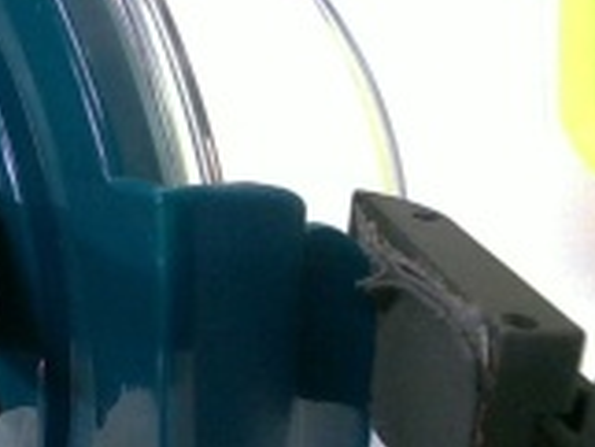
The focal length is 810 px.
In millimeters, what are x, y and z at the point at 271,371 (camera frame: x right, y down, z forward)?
(-3, 15, 84)

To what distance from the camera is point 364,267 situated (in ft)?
0.308

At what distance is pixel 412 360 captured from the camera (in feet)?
0.282

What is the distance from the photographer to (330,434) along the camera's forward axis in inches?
4.03

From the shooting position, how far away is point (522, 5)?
0.805 ft

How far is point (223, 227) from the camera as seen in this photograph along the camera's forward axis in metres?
0.079

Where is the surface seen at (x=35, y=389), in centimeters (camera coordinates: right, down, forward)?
(-3.2, 2.0, 9.4)

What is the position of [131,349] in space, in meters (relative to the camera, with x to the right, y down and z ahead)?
(-0.017, 0.013, 0.080)

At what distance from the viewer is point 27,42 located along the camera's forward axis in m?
0.087

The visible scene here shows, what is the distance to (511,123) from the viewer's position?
0.233 meters

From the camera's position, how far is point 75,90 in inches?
3.21

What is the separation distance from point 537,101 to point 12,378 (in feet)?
0.564

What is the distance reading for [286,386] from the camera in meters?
0.086

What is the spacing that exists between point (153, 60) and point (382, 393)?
0.144 feet

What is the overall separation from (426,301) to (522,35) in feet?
0.574

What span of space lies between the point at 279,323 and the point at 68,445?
30 millimetres

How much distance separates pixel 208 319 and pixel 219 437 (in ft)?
0.040

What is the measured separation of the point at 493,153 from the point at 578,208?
2.8cm
